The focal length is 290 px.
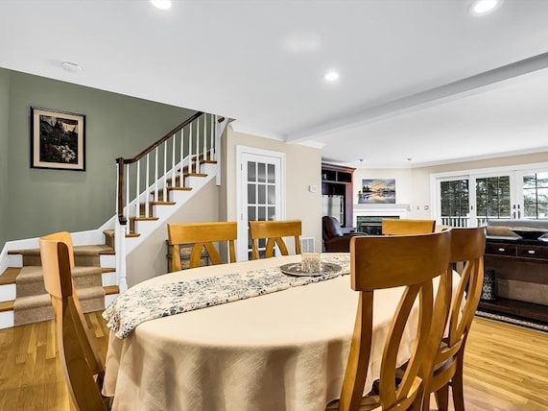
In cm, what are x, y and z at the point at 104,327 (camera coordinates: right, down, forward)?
(-160, 116, 285)

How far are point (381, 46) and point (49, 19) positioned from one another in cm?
221

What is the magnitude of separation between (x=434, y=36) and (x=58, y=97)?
4.69 meters

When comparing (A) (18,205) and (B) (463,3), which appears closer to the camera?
(B) (463,3)

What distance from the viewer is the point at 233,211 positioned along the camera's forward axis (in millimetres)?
4204

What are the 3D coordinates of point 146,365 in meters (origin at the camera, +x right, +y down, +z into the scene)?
(-0.33, 0.42, 0.79)

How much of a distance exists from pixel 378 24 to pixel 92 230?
449 centimetres

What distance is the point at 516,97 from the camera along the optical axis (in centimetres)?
316

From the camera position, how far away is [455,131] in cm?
453

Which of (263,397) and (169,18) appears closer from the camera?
(263,397)

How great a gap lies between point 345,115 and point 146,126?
3283 mm

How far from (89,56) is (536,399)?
3.78m

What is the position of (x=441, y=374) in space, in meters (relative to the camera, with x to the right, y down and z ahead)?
(0.64, 0.64, 1.09)

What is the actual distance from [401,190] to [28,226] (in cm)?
791

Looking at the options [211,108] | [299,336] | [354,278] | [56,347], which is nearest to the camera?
[354,278]

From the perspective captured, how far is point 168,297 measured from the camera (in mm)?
1092

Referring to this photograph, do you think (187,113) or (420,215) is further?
(420,215)

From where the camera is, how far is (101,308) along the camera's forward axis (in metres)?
3.38

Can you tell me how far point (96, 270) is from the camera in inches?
138

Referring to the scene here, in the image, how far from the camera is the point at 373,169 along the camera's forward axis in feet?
26.7

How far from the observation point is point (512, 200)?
6.25 meters

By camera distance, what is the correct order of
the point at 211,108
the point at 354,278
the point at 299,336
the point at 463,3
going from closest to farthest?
the point at 354,278 < the point at 299,336 < the point at 463,3 < the point at 211,108

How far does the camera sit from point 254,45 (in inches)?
85.7
